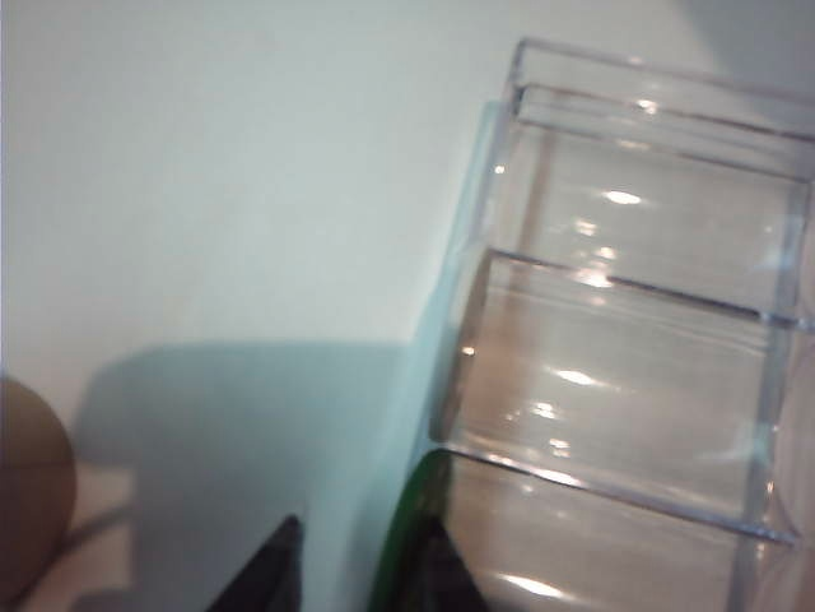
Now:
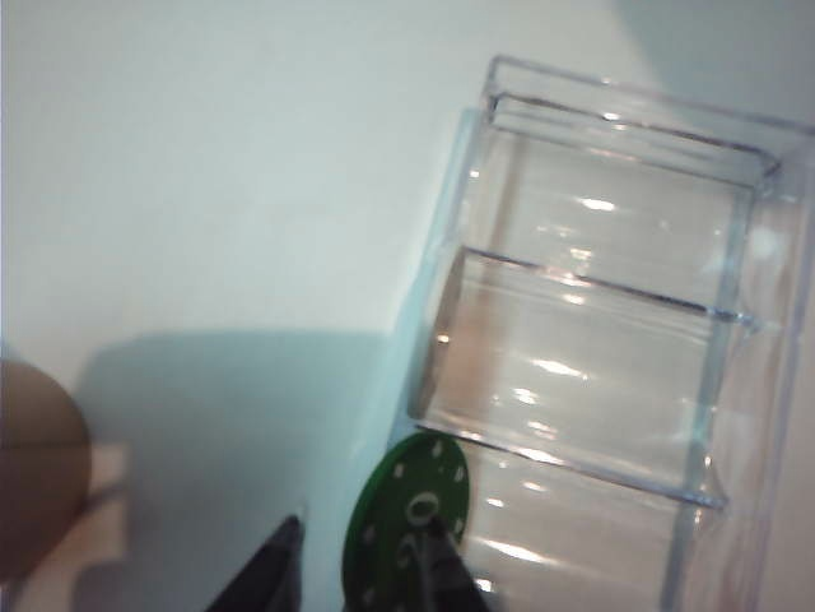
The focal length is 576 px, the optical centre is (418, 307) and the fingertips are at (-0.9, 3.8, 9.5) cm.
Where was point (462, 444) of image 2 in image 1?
[489, 468]
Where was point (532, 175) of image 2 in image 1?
[563, 171]
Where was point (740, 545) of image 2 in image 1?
[810, 584]
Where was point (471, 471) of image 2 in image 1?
[499, 499]
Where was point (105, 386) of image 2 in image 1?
[99, 405]
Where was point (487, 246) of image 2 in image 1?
[514, 249]
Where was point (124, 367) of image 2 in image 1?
[121, 385]
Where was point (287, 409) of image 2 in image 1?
[297, 428]
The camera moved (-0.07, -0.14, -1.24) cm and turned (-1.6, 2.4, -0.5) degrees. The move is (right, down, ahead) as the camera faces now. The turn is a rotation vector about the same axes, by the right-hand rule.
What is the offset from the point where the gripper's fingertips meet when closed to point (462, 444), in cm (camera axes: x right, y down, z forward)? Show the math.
Match in image 1: (489, 468)
Lens distortion: small
With the camera's turn undone = (489, 468) rotated by (1.6, -2.4, 0.5) degrees = (463, 451)
Parallax in y = 451 - 444 = 7 px, too small to triangulate
Depth by eye: about 13.9 cm
Right of the camera = (x - centre x) * depth / focal length = (462 - 418) * 13.9 / 576 = 1.1 cm
Down from the camera = (y - centre y) * depth / focal length = (444 - 307) * 13.9 / 576 = 3.3 cm
From the fingertips = (right, down, depth) - fingertips = (1.1, 3.3, 13.9) - (-0.9, 3.8, 9.5) = (2.0, -0.5, 4.4) cm
Is that point where the fingertips would close? no
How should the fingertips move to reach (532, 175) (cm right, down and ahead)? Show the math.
Match in image 1: (563, 171)
Lens distortion: small
With the camera's turn undone = (563, 171) rotated by (1.6, -2.4, 0.5) degrees = (540, 156)
Parallax in y = 156 - 175 = -19 px
Pixels from centre = 156 - 307 = -151 px
Depth = (focal length * move down - pixels from centre * move ahead) / parallax = (576 * (-0.14) - (-151) * (-1.24)) / (-19) = (-80.64 - 187.24) / (-19) = -267.88 / (-19) = 14.1 cm
Right of the camera = (x - centre x) * depth / focal length = (532 - 418) * 14.1 / 576 = 2.8 cm
Down from the camera = (y - centre y) * depth / focal length = (175 - 307) * 14.1 / 576 = -3.2 cm
From the fingertips = (right, down, depth) - fingertips = (2.8, -3.2, 14.1) - (-0.9, 3.8, 9.5) = (3.7, -7.0, 4.6) cm
Is that point where the fingertips would close? no
